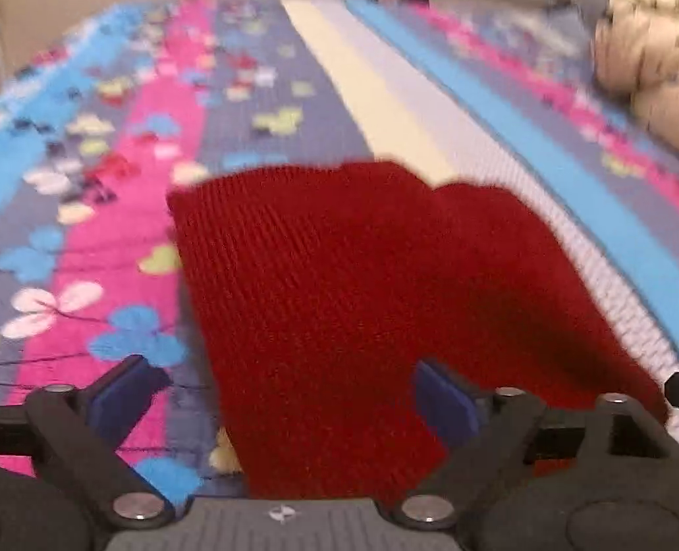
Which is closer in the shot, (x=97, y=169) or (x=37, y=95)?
(x=97, y=169)

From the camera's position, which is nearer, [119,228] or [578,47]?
[119,228]

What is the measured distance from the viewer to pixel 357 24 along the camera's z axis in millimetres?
1184

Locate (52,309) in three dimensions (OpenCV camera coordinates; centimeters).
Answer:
(-22.4, 3.0, 33.8)

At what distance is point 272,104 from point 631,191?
0.54 m

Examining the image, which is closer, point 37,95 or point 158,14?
point 37,95

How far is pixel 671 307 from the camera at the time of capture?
404 millimetres

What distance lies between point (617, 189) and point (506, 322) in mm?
460

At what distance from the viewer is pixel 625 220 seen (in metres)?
0.53

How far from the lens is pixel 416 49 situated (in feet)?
3.36

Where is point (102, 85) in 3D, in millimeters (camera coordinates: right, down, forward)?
(-407, -328, 734)

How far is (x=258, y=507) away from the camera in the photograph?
0.202 feet

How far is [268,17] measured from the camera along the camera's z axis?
3.880 ft

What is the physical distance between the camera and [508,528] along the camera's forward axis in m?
0.06

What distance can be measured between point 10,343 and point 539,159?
0.65 metres

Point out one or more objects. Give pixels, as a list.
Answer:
- small pale scrap (224, 455)

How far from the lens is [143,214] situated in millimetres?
449

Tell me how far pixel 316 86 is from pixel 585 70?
2.678ft
